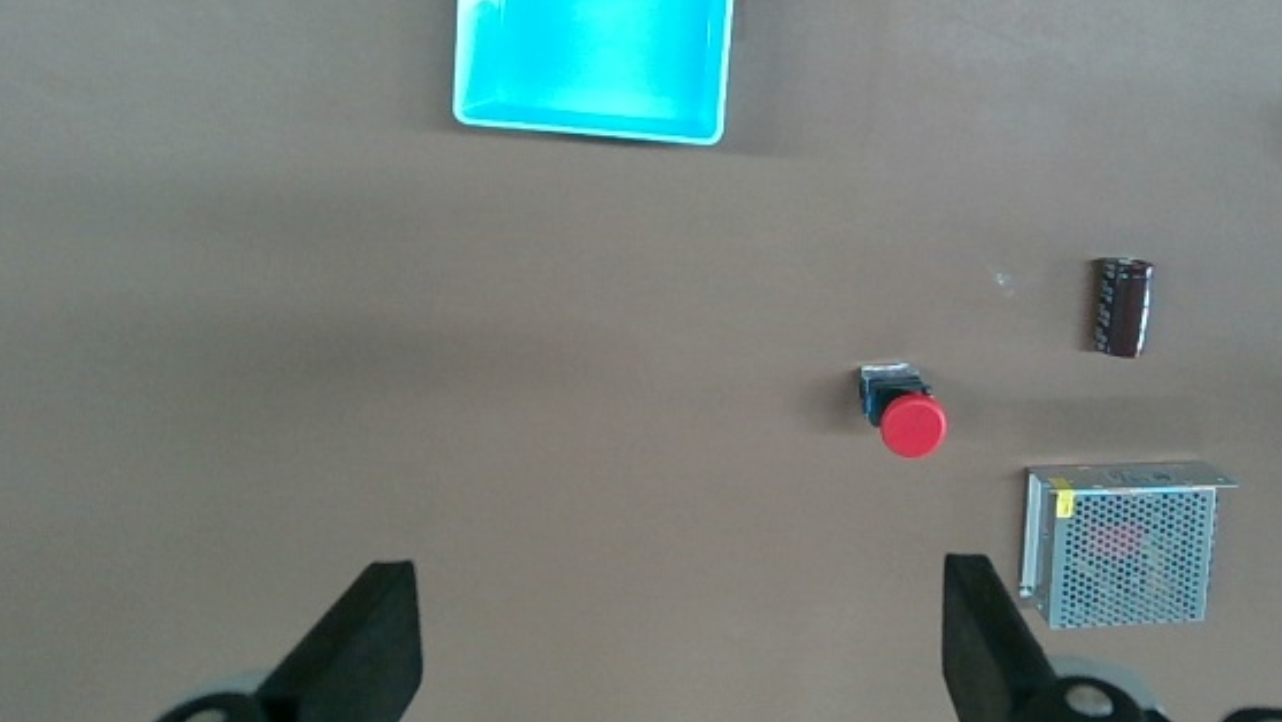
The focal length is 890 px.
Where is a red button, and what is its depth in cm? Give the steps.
Pixel: (910, 426)
Opposite edges: (881, 425), (945, 425)
Apparent span = 945 - 881 = 64 px
Physical span ~ 3.8 cm
Depth = focal length * physical span / apparent span = 890 * 3.8 / 64 = 52.8 cm
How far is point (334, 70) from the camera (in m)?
0.532
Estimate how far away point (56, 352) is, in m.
0.545
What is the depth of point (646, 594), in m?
0.602
